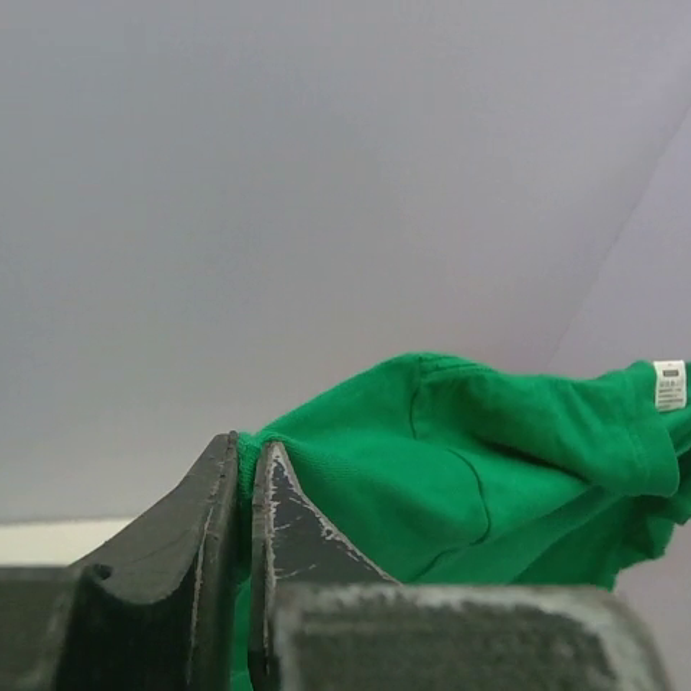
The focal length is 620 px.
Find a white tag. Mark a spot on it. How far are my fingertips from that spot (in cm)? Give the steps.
Where the fingertips would meet: pixel (249, 452), depth ≈ 14.8 cm
White tag: pixel (674, 385), depth ≈ 38.6 cm
Ahead = object depth - fingertip depth = 38.6 - 14.8 = 23.8 cm
Right of the fingertips ≈ 25.4 cm
Down from the fingertips ≈ -0.3 cm
Distance = √(ahead² + right² + down²) = √(23.8² + 25.4² + (-0.3)²) = 34.8 cm
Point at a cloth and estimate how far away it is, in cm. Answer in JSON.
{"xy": [491, 475], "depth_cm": 25.3}
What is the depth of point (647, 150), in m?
0.85
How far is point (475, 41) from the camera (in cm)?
66.8
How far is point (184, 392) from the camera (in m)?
0.78
